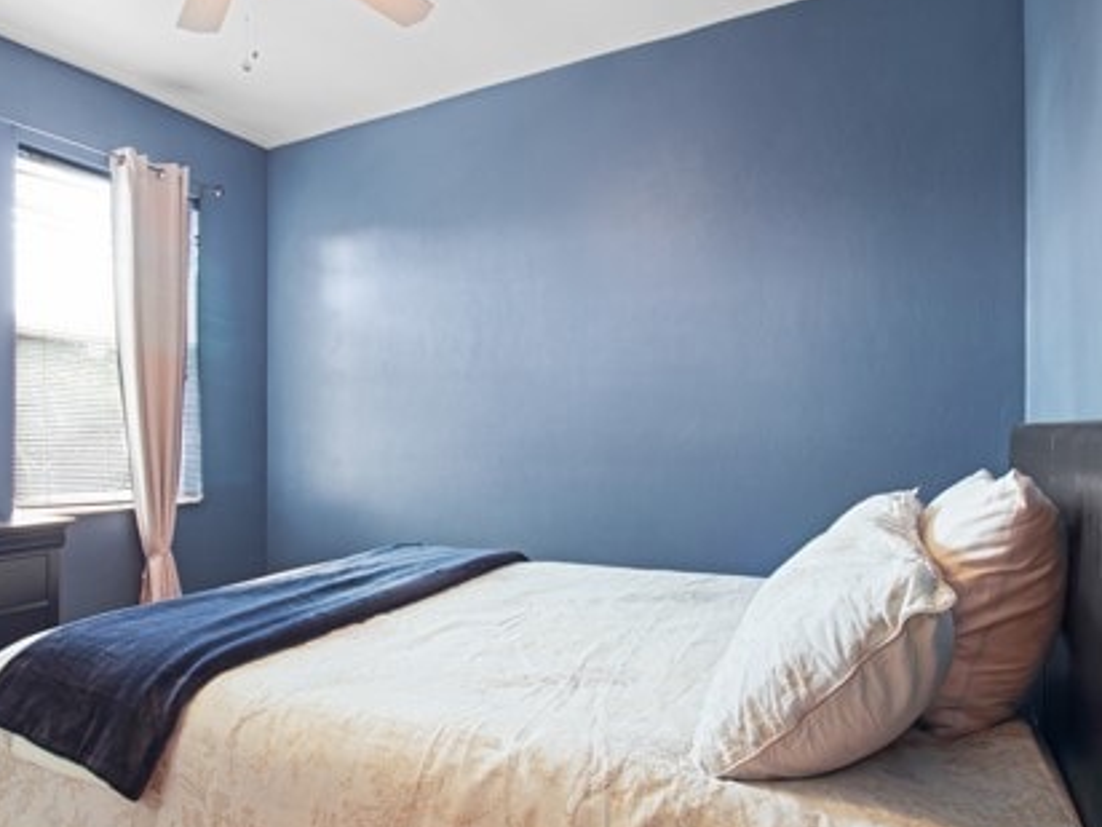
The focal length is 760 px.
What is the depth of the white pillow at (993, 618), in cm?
111.0
